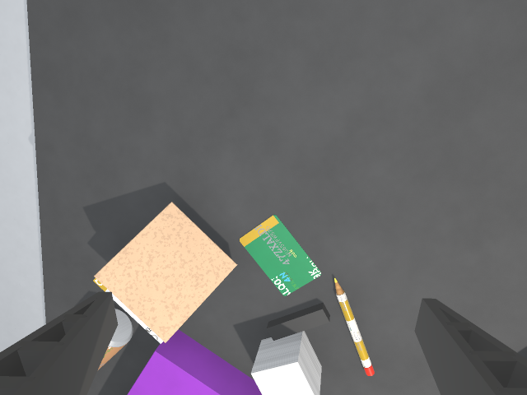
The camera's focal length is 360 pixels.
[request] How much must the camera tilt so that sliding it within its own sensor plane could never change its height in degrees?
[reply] About 20 degrees.
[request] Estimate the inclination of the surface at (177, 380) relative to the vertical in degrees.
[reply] About 90 degrees.
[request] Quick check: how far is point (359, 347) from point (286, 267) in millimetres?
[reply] About 122 millimetres.
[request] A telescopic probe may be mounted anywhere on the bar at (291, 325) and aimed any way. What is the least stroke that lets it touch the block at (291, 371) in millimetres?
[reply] About 3 millimetres.
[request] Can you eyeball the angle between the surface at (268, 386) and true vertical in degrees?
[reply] About 90 degrees.
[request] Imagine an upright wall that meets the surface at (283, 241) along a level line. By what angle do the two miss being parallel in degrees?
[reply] About 90 degrees.
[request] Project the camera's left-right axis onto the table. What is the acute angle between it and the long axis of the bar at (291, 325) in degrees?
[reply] About 29 degrees.
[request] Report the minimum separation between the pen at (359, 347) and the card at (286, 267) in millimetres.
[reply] About 15 millimetres.
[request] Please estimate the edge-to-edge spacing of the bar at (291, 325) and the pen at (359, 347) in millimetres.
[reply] About 16 millimetres.
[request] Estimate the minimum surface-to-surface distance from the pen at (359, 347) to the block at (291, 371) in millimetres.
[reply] About 49 millimetres.
